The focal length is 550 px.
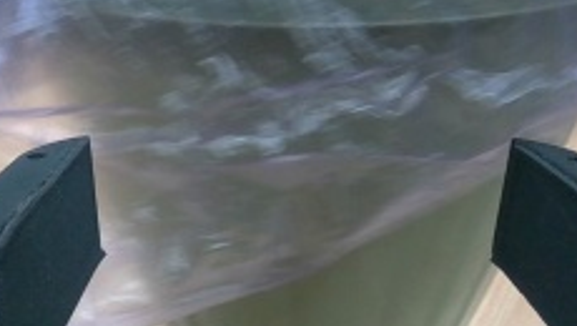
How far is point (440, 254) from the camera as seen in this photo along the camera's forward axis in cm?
16.6

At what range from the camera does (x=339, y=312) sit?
0.179m

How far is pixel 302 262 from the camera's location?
0.149m

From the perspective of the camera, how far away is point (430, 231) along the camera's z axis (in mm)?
155

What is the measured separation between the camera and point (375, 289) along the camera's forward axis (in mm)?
172

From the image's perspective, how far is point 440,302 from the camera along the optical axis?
190mm

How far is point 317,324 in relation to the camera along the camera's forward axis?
0.183 metres

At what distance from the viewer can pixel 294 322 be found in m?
0.183

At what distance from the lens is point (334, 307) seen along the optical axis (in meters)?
0.176
